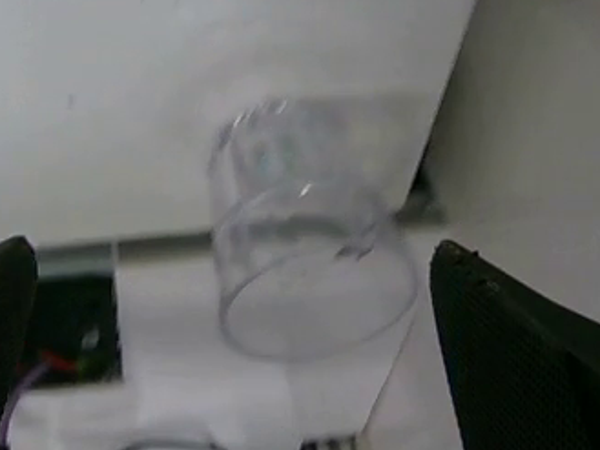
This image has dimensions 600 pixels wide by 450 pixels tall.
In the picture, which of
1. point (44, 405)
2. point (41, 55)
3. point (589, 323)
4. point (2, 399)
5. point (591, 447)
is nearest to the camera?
point (591, 447)

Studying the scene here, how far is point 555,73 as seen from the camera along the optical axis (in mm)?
306

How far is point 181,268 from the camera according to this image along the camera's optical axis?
39.6 centimetres

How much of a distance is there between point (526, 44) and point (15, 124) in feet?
0.741

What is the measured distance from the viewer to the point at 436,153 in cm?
41.0

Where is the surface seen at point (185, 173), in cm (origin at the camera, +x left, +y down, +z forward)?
(5.6, -2.5, 34.6)

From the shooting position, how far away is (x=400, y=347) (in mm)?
533

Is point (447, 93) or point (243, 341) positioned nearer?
point (243, 341)

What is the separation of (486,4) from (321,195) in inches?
4.58

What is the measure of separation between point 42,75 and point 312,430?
0.426 m

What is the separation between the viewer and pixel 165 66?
0.957ft

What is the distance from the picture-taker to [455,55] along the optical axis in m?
0.328

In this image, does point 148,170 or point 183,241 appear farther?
point 183,241

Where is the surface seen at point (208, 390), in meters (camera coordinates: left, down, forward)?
(0.066, 0.117, 0.518)

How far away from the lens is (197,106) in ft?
1.030

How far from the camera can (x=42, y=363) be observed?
16.88 inches

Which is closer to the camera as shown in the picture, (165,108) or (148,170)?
(165,108)

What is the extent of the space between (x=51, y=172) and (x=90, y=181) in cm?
1.9

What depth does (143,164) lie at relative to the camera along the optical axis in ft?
1.094

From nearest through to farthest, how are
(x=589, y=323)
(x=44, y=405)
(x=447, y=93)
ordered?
(x=589, y=323)
(x=447, y=93)
(x=44, y=405)

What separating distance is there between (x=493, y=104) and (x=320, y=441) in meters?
0.388

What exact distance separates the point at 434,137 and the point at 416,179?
0.028 metres

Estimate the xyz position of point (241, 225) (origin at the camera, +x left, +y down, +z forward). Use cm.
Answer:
(2.4, 0.0, 29.4)
